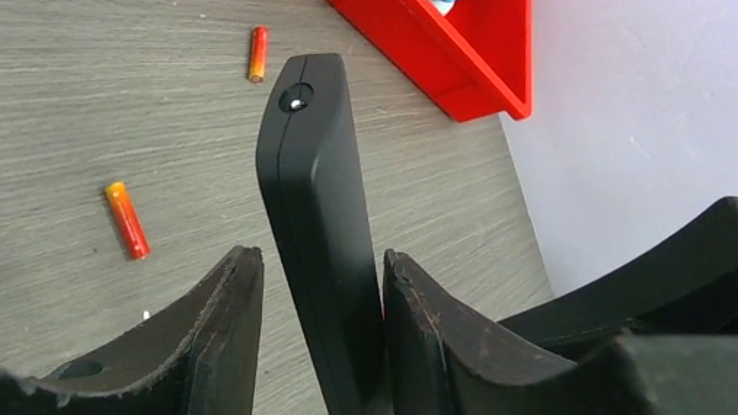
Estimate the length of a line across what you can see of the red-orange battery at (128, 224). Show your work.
Real size ~ 4.3 cm
Opposite edges: (112, 183), (142, 257)
Size in pixels = sqrt((142 - 112)**2 + (257 - 183)**2) = 80 px
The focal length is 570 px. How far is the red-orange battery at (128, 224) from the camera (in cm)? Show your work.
Depth = focal length * real size / size in pixels = 570 * 4.3 / 80 = 30.6 cm
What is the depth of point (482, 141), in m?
0.65
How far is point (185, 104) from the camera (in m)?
0.36
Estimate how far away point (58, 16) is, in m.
0.31
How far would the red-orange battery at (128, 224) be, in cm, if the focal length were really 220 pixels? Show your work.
Depth = focal length * real size / size in pixels = 220 * 4.3 / 80 = 11.8 cm
